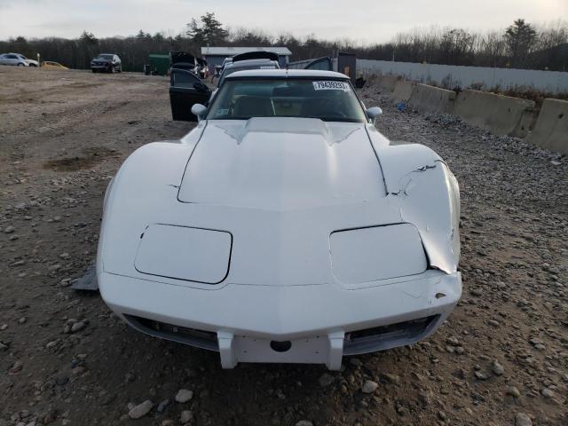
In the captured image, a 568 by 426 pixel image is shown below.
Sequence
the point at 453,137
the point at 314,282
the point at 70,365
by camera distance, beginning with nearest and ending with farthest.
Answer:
the point at 314,282
the point at 70,365
the point at 453,137

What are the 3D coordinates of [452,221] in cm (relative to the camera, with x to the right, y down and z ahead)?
(86, 4, 200)

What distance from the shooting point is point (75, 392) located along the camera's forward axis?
1.87m

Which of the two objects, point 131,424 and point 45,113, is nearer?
point 131,424

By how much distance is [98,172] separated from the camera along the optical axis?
16.9 feet

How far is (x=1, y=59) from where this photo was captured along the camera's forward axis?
3397 cm

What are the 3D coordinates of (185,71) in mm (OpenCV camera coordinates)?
(-1615, -2310, 6371)

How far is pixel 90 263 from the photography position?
3000mm

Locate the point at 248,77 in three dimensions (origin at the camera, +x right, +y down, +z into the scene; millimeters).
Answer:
(-341, -1284, 3705)

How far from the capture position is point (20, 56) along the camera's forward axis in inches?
1385

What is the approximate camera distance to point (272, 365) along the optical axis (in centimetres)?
206

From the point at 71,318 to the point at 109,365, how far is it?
21.8 inches

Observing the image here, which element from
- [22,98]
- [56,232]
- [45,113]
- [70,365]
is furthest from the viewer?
[22,98]

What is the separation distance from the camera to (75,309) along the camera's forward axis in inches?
97.9

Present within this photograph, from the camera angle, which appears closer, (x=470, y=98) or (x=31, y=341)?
(x=31, y=341)

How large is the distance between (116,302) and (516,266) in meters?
2.86

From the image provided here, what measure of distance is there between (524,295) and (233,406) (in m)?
2.10

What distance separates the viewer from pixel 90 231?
351 cm

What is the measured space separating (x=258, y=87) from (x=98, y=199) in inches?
84.9

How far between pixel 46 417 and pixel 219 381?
0.77 metres

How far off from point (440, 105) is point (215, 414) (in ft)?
32.6

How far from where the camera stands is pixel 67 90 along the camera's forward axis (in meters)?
14.6
